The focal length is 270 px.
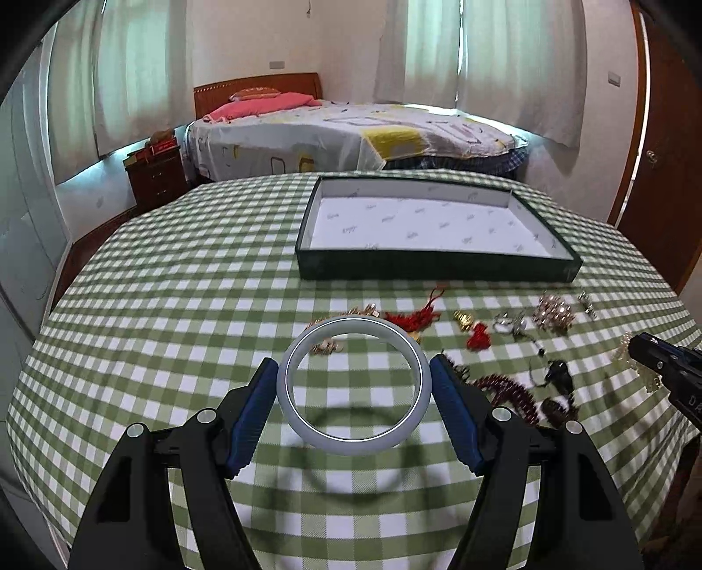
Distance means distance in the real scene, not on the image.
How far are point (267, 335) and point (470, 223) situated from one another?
0.310 meters

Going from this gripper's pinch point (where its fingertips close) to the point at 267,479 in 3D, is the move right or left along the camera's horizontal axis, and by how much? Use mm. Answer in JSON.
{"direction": "left", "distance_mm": 52}

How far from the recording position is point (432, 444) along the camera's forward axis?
0.470 ft

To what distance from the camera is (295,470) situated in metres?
0.131

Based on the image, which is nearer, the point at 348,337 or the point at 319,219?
the point at 348,337

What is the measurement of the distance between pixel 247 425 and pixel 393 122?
3.110ft

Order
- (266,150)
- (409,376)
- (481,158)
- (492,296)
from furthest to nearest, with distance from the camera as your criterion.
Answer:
(481,158)
(266,150)
(492,296)
(409,376)

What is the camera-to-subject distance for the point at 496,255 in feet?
0.767

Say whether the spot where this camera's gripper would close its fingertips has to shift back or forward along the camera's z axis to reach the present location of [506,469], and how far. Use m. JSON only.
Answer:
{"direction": "back", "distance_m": 0.083}

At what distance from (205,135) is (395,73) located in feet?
4.954

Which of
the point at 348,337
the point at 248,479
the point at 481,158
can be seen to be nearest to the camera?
the point at 248,479

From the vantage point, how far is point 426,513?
110 mm

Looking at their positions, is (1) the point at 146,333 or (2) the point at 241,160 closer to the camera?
(1) the point at 146,333

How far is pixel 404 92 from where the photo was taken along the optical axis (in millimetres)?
1645

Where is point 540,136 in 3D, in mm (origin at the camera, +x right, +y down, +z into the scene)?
(1176, -1001, 1186)

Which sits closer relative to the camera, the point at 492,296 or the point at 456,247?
the point at 492,296

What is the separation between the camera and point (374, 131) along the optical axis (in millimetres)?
597

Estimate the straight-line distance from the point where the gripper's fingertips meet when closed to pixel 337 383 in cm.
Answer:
5.6

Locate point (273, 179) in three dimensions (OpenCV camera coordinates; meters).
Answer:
(-0.161, -0.223, 0.480)

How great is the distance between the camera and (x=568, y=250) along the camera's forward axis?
0.266m

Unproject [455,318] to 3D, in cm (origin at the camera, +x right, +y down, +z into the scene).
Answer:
(8.7, 2.1, 22.3)

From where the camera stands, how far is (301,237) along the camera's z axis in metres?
0.258

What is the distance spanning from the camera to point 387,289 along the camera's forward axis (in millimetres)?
250

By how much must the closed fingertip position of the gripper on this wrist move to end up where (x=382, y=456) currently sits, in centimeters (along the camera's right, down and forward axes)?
(1.7, 6.3, 0.9)

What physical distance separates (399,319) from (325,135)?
640mm

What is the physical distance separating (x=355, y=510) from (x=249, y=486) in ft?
0.208

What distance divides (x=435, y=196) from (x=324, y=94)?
2.811 metres
